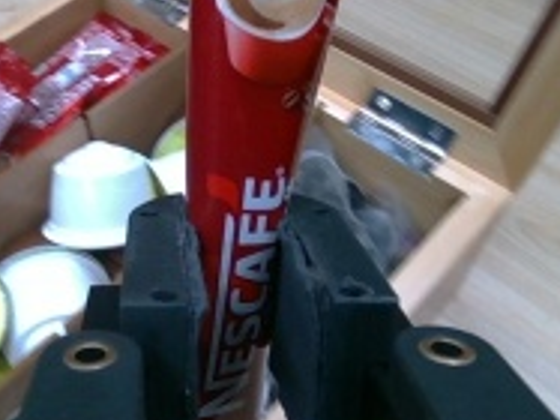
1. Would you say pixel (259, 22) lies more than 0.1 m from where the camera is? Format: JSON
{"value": false}
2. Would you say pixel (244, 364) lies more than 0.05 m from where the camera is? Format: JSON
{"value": true}
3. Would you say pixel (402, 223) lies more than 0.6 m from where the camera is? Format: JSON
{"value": false}
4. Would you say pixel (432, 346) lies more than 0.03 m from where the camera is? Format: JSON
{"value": true}
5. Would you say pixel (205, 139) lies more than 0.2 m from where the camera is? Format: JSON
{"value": false}
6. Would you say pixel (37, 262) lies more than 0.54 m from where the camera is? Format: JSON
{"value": false}
